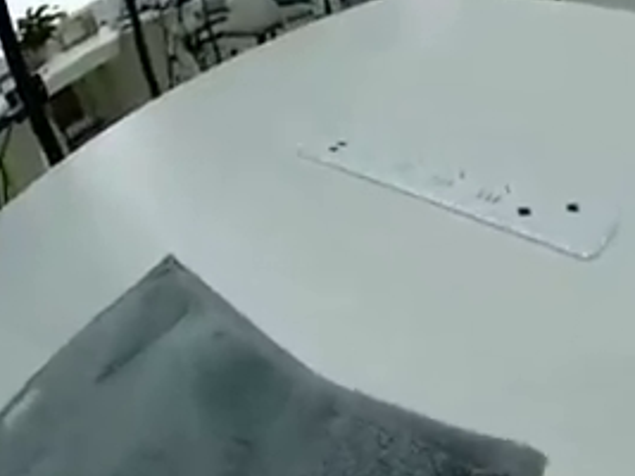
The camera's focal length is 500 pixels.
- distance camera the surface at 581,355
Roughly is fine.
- 0.22 m.
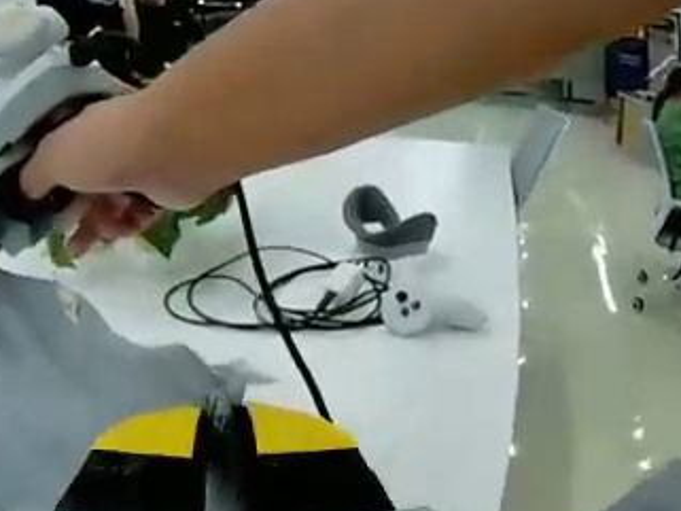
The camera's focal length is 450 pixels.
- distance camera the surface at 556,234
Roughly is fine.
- 2.86 m.
